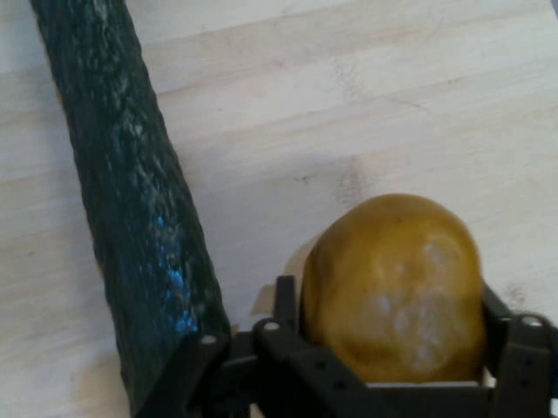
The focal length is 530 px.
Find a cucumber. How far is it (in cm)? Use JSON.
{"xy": [161, 286], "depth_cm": 17.8}
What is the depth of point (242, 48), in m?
0.240
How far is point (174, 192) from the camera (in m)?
0.193
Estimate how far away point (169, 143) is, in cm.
20.6
